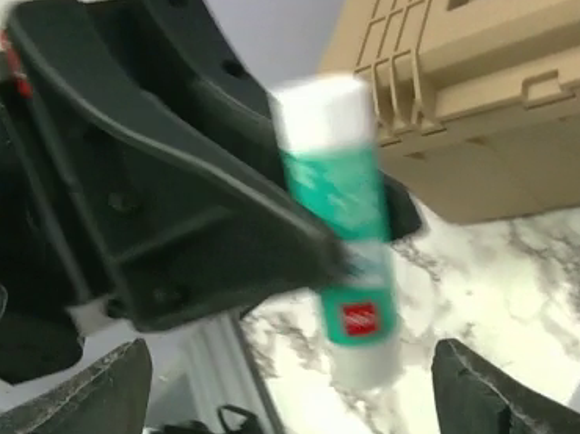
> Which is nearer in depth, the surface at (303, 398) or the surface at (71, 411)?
the surface at (71, 411)
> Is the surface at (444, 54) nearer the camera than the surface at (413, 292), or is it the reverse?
the surface at (444, 54)
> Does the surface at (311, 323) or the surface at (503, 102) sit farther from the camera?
the surface at (311, 323)
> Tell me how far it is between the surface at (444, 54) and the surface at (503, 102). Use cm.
around 5.1 centimetres
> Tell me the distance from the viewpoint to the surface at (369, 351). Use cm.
around 14.4 centimetres
